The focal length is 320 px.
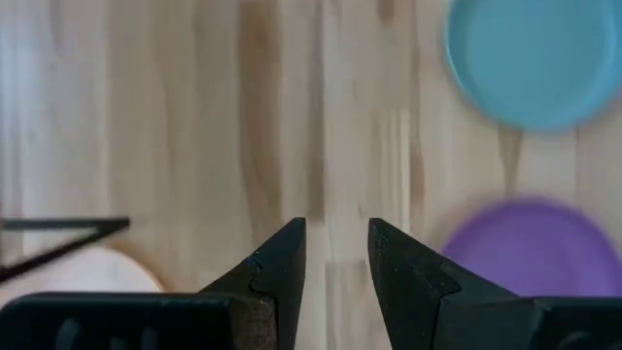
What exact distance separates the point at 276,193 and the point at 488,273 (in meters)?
0.239

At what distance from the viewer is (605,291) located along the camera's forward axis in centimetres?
33.3

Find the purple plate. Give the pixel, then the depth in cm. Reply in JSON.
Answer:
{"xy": [535, 247], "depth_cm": 33.2}

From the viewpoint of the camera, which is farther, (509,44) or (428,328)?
(509,44)

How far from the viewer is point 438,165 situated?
1.078 ft

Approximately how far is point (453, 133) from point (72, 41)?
0.403 meters

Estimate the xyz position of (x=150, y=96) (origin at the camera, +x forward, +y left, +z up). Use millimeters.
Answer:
(320, 167, 83)

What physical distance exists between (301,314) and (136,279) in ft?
0.574

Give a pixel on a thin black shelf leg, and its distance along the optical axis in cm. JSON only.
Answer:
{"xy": [66, 250], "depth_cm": 31.9}

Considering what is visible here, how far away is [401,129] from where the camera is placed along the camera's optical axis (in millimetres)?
327

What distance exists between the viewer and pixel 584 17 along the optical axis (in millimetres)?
325

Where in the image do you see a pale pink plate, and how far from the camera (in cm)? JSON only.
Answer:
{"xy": [83, 272], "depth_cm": 32.2}

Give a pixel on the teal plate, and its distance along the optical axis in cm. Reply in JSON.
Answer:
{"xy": [535, 58], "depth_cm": 32.6}

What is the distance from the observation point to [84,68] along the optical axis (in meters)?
0.318

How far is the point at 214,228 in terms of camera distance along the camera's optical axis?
32.5cm

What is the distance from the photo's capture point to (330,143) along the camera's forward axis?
326mm

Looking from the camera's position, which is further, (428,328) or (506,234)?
(506,234)

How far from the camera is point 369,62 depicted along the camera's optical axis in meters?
0.325

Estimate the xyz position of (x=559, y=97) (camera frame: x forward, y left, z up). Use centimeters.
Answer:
(32.7, -25.9, 8.4)

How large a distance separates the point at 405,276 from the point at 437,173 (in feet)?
0.913
